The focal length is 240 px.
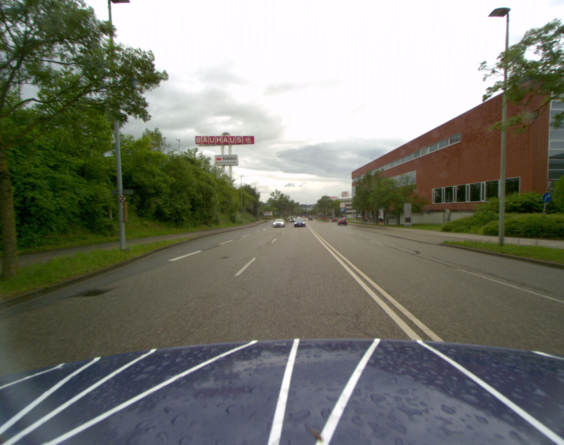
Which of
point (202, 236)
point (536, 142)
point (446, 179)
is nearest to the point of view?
point (202, 236)

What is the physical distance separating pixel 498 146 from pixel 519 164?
3687mm

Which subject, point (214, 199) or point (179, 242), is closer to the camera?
point (179, 242)

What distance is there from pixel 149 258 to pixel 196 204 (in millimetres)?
18847

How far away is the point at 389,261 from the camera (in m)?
8.72

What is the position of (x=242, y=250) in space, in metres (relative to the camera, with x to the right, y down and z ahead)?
(-2.09, 1.51, 13.14)

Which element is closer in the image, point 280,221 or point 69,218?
point 69,218

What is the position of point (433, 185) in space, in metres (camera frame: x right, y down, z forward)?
(25.98, -6.39, 39.13)

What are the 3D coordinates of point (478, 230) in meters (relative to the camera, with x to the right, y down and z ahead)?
(15.14, 0.66, 17.39)

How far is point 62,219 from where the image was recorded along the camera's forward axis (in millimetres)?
13035

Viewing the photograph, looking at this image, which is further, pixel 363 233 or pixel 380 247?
pixel 363 233

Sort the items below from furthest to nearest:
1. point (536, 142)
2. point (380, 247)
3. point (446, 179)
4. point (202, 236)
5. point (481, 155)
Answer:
point (446, 179) > point (481, 155) > point (536, 142) > point (202, 236) > point (380, 247)

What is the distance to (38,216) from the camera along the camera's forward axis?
1135cm

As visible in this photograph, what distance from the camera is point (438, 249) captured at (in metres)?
12.0

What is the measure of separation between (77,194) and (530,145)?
3837 cm

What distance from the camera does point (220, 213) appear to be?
40.7 metres

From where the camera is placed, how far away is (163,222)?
81.8ft

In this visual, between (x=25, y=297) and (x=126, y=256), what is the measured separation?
3830 millimetres

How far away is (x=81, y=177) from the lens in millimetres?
17324

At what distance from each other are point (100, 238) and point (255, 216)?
2492 inches

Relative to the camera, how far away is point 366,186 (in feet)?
157

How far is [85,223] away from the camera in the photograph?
16.3 meters

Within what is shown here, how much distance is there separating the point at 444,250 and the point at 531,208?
1482 centimetres
